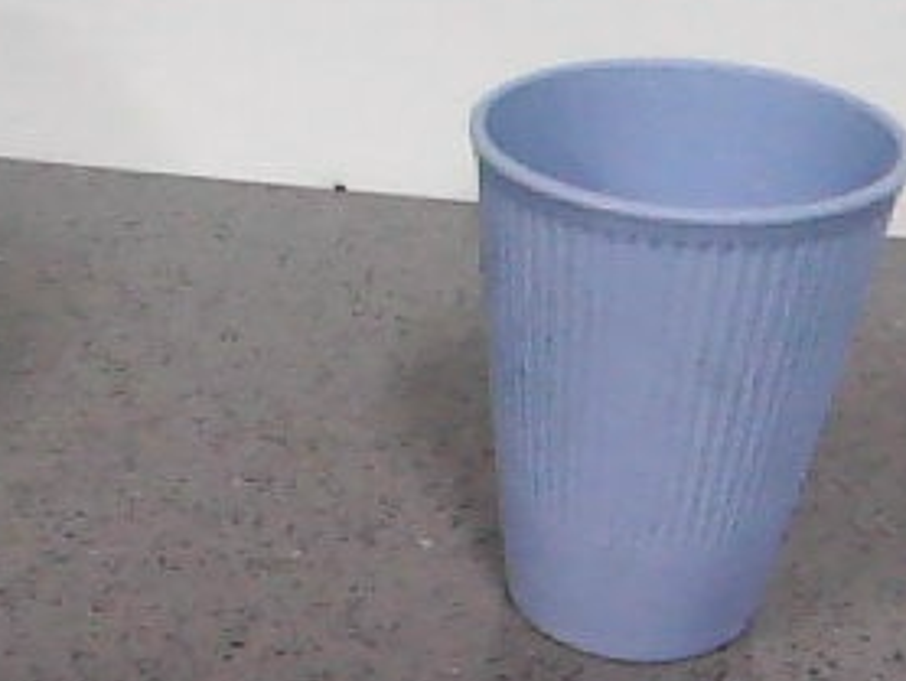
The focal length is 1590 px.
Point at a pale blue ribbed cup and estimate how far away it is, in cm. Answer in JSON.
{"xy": [686, 216], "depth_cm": 26.2}
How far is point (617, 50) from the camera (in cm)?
51.0
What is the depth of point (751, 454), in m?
0.30
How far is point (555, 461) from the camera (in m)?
0.31
